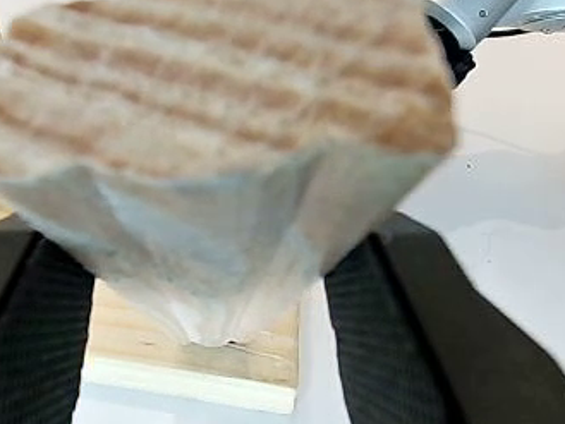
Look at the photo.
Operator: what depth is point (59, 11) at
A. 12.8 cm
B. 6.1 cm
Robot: B
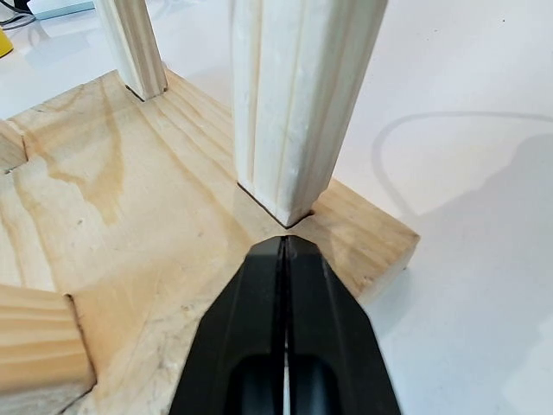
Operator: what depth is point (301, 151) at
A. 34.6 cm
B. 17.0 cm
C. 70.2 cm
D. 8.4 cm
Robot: D
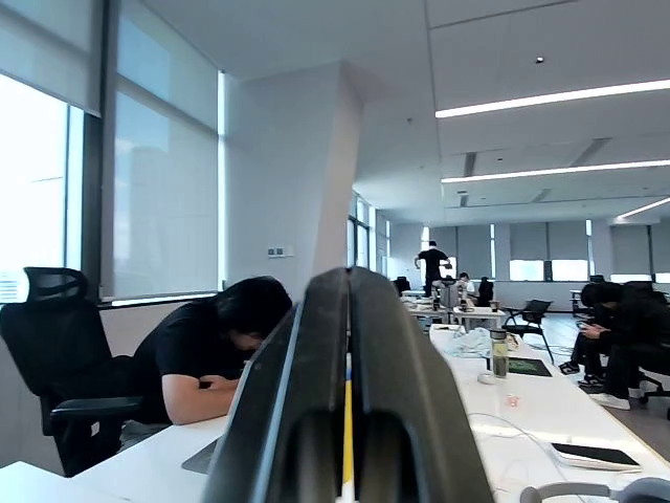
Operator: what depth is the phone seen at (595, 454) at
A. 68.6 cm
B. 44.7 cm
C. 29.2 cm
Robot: A
